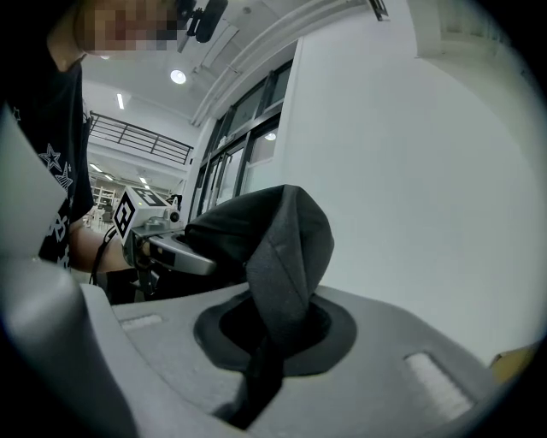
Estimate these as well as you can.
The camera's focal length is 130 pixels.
Depth-wise, of the point at (x=329, y=101) and the point at (x=203, y=118), the nearer is the point at (x=329, y=101).
The estimated depth of the point at (x=244, y=190) from the camera is 1.72 m.
Between the point at (x=329, y=101) and the point at (x=344, y=260), the distance is 1.00 m.
The point at (x=265, y=181) appears at a camera distance of 1.47 m.
In camera coordinates, the point at (x=183, y=164) has a depth of 3.95 m.
Along the camera's viewing axis, the point at (x=344, y=260) is 0.50 m out.
The point at (x=181, y=113) is at a depth of 3.45 m.
